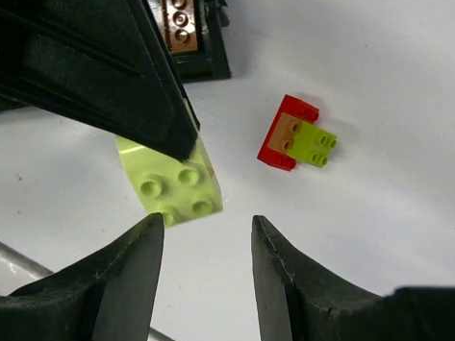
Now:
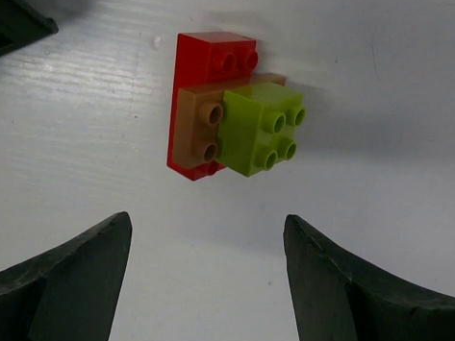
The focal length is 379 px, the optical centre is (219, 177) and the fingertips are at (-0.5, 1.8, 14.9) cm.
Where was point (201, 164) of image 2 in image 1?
[280, 151]
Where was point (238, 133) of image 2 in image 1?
[302, 140]
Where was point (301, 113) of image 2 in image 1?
[334, 142]
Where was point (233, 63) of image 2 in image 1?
[307, 113]
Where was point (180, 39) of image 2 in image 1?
[285, 96]
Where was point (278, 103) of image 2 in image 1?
[324, 132]
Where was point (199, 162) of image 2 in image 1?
[280, 150]
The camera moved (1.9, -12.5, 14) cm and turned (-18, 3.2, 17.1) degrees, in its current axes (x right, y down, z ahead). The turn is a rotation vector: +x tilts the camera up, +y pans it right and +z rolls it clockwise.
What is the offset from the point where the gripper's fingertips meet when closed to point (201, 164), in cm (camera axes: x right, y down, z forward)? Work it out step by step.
In image 1: (280, 151)
Lens distortion: small
Corrected for the turn = (280, 151) rotated by (18, -3.2, -17.1) degrees = (233, 11)
Parallax in y = 11 - 164 = -153 px
Pixels from centre = 11 - 177 = -166 px
Depth = (focal length · move down - pixels from centre · move ahead) / parallax = (379 · (-12.5) - (-166) · 14) / (-153) = (-4737.5 - (-2324)) / (-153) = -2413.5 / (-153) = 15.8 cm
Right of the camera = (x - centre x) · depth / focal length = (201 - 219) · 15.8 / 379 = -0.8 cm
Down from the camera = (y - centre y) · depth / focal length = (164 - 177) · 15.8 / 379 = -0.5 cm
From the fingertips = (right, down, depth) - fingertips = (-0.8, -0.5, 15.8) - (-0.5, 1.8, 14.9) = (-0.3, -2.3, 0.9) cm
Is that point where the fingertips would close? no
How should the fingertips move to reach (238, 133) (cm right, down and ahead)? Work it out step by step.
In image 1: (302, 140)
Lens distortion: small
Corrected for the turn = (302, 140) rotated by (18, -3.2, -17.1) degrees = (253, -8)
Parallax in y = -8 - 133 = -141 px
Pixels from centre = -8 - 177 = -185 px
Depth = (focal length · move down - pixels from centre · move ahead) / parallax = (379 · (-12.5) - (-185) · 14) / (-141) = (-4737.5 - (-2590)) / (-141) = -2147.5 / (-141) = 15.2 cm
Right of the camera = (x - centre x) · depth / focal length = (238 - 219) · 15.2 / 379 = 0.8 cm
Down from the camera = (y - centre y) · depth / focal length = (133 - 177) · 15.2 / 379 = -1.8 cm
From the fingertips = (right, down, depth) - fingertips = (0.8, -1.8, 15.2) - (-0.5, 1.8, 14.9) = (1.3, -3.6, 0.3) cm
Is that point where the fingertips would close? no
